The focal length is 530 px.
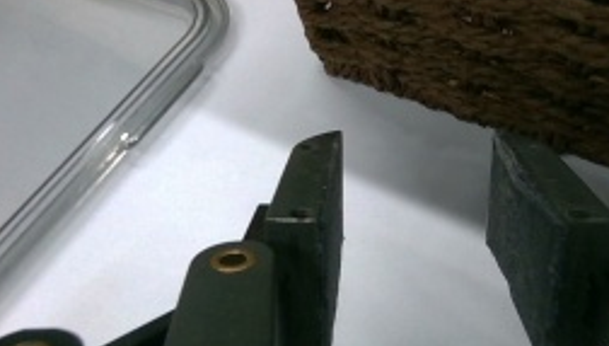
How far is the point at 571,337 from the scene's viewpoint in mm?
71

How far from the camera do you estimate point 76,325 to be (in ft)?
0.505

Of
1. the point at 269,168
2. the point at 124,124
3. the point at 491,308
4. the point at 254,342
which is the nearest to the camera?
the point at 254,342

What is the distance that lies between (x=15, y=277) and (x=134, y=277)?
0.037 metres

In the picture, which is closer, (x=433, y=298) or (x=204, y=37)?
(x=433, y=298)

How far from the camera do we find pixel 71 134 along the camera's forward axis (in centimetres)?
19.5

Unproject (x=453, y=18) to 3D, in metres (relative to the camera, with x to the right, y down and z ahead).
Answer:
(0.039, -0.041, 0.132)

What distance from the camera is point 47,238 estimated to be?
173 millimetres

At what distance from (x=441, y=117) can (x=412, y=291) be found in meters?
0.058

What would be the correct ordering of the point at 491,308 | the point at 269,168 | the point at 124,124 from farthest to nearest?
the point at 124,124
the point at 269,168
the point at 491,308

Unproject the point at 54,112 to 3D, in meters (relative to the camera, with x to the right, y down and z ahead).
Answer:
(-0.090, -0.023, 0.203)

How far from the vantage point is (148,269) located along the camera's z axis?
0.520 feet

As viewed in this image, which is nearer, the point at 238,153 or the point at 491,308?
the point at 491,308

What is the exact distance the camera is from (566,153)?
143mm

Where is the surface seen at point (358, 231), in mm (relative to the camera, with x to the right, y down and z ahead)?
(16, 16, 150)

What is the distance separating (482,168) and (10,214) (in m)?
0.149

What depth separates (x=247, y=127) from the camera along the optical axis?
18.0cm

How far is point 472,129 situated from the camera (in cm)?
15.9

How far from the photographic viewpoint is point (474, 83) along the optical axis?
0.473 feet

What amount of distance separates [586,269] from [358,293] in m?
0.078

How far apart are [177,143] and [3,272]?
62 millimetres

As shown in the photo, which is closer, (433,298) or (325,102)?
(433,298)

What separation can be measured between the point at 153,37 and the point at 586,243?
18.7 centimetres
